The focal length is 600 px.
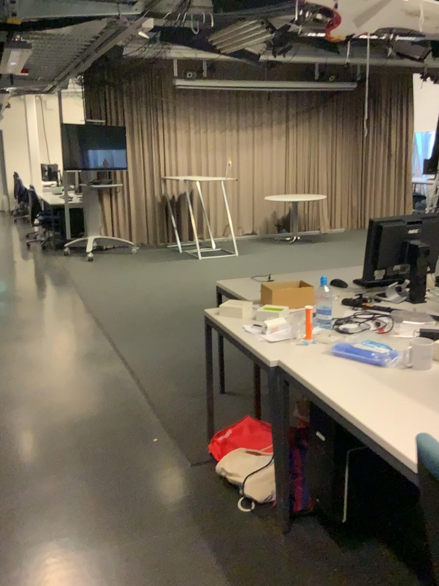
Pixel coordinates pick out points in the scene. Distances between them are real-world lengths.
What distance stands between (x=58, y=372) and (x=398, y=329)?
2521mm

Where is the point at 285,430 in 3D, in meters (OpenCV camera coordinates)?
(0.26, 0.53, 2.36)

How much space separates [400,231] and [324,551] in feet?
5.23

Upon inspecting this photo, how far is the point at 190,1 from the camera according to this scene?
2422 mm

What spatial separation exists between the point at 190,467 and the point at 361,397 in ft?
4.17

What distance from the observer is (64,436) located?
3293 millimetres

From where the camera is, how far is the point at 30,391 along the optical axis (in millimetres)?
3895

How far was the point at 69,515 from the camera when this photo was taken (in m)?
2.61

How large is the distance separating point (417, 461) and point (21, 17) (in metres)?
2.37

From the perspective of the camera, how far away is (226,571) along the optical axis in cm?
228

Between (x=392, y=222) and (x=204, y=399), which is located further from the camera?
(x=204, y=399)

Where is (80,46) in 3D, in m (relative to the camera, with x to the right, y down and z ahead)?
(-0.86, -1.53, 3.66)

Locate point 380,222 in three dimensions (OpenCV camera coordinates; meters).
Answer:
(0.84, -0.36, 3.10)

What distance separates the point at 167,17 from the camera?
269cm

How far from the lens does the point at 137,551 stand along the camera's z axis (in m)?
2.39

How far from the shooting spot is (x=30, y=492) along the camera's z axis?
9.09ft

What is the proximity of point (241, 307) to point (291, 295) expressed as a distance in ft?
1.01

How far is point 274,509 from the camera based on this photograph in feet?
8.32

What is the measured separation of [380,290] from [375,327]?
0.50m
